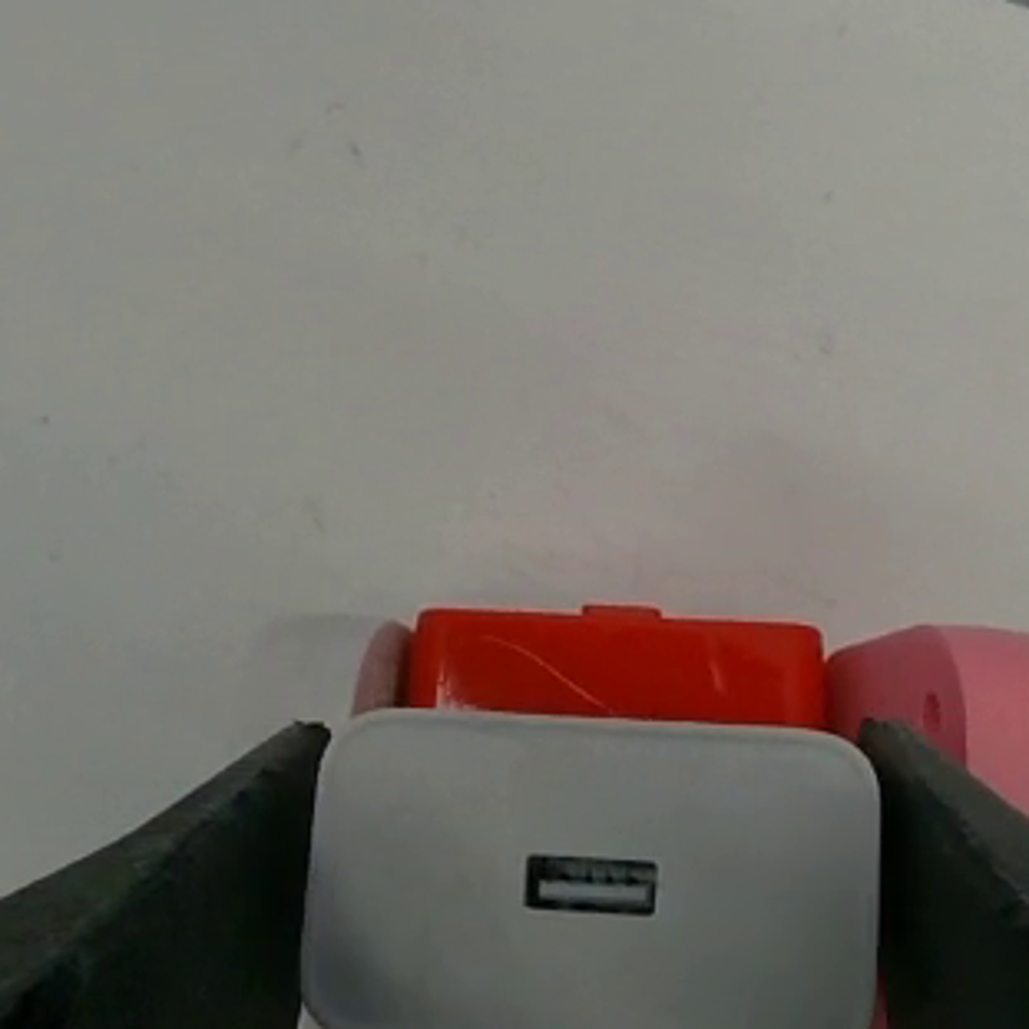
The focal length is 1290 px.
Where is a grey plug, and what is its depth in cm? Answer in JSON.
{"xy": [590, 888], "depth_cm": 11.2}
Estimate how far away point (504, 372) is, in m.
0.254
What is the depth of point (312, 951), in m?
0.114
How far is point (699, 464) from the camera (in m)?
0.248
